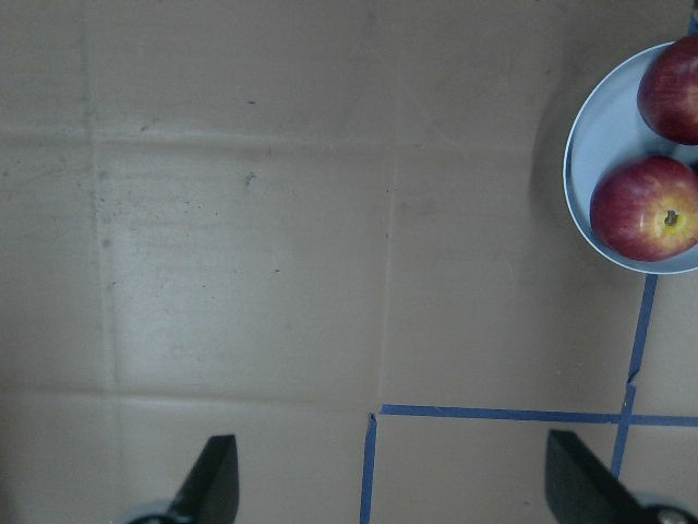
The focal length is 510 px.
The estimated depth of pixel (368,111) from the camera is 16 inches.
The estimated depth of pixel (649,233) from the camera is 14 inches.
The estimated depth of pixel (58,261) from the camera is 17 inches.
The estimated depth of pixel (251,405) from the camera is 18 inches.
